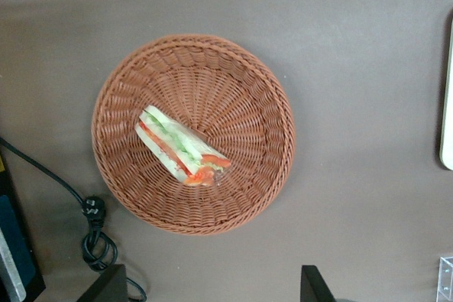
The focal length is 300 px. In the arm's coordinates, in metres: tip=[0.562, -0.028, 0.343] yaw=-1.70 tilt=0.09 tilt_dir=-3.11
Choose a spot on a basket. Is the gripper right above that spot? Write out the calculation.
Basket: at (259, 87)
Going straight down, the gripper lands at: (225, 165)
Error right in the picture ≈ 0.051 m
Error up in the picture ≈ 0.104 m
Picture right, in the arm's axes = (cos(yaw), sin(yaw)) = (cos(-1.70), sin(-1.70)) = (-0.129, -0.992)
Picture up, in the arm's axes = (-sin(yaw), cos(yaw)) = (0.992, -0.129)
Move = error right × picture right + error up × picture up = 0.051 × (-0.129, -0.992) + 0.104 × (0.992, -0.129) = (0.097, -0.064) m
Target = tip + move = (0.562, -0.028) + (0.097, -0.064) = (0.659, -0.092) m
Length of the move = √(0.097² + (-0.064)²) = 0.116 m
Lined up (within 0.02 m)? 0.116 ≥ 0.02, so no
